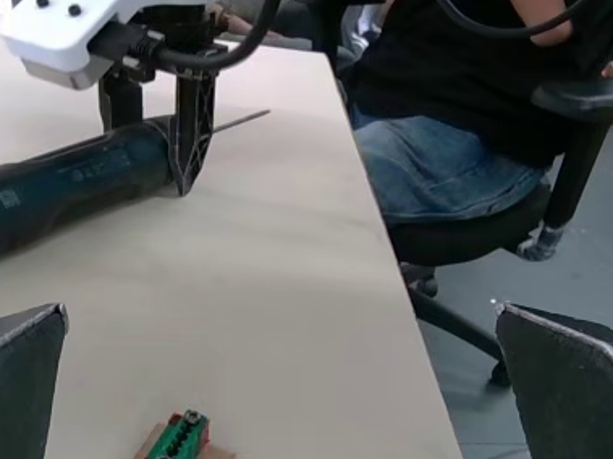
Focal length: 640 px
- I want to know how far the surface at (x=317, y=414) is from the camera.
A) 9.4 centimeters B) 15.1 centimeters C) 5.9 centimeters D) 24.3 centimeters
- D)
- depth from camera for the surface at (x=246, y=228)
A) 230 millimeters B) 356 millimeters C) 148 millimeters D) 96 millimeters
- B)
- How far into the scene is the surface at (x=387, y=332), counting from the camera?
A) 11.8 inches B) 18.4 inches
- A)
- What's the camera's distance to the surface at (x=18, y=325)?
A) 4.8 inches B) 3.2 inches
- B)
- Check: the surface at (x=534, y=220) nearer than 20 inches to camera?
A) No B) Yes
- A)
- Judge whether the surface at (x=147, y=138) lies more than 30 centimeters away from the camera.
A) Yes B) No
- A)
